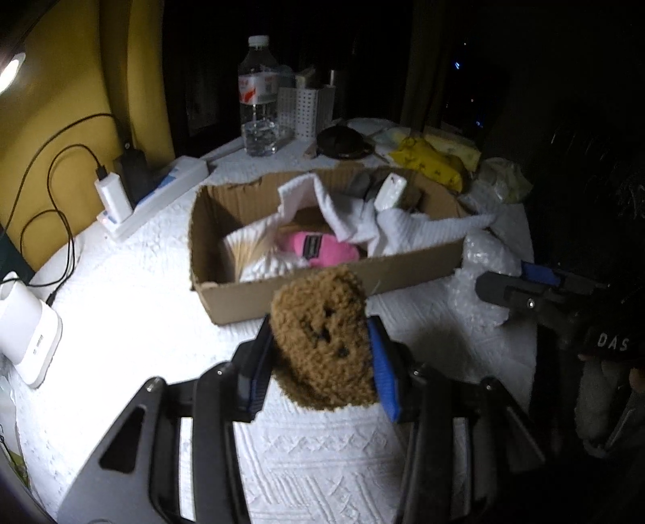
**Question:** If objects were handed over in order from the top of the image to the bottom, which of the power strip or the brown curly plush toy would be handed over last?
**Answer:** The brown curly plush toy.

**Question:** Is the left half of the image free of the power strip?
**Answer:** No.

**Question:** If someone behind the camera can't find the brown curly plush toy, should I say check to the left or right of the power strip?
**Answer:** Right.

**Question:** If objects in the photo were listed from top to bottom, which of the brown curly plush toy or the power strip would come later?
**Answer:** The brown curly plush toy.

**Question:** Counting pixel columns from the left edge, does the cardboard box at x=222, y=208 come after the middle column?
**Answer:** No.

**Question:** Which way should the cardboard box at x=222, y=208 slide to get closer to the centre of the photo, right or left?
**Answer:** Right.

